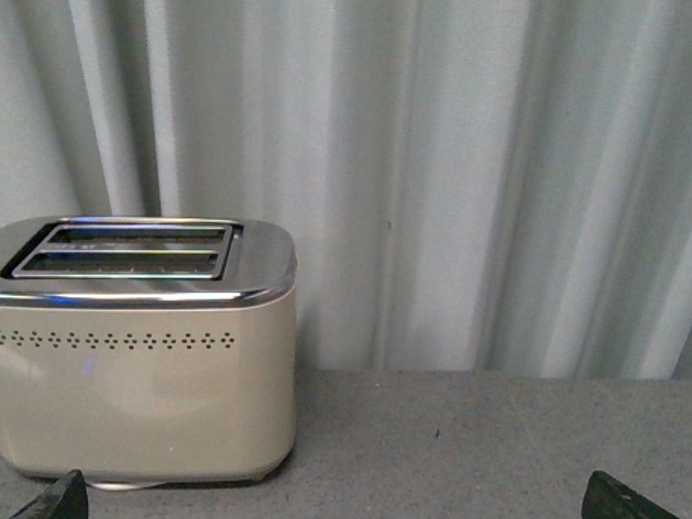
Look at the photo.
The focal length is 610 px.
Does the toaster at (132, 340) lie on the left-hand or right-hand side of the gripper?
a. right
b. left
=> b
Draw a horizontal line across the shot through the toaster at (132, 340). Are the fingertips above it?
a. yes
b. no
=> b
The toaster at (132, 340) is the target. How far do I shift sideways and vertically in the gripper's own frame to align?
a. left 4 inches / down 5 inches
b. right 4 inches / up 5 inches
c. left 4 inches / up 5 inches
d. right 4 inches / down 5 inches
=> a
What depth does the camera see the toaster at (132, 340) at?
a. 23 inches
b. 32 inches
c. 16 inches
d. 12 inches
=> c
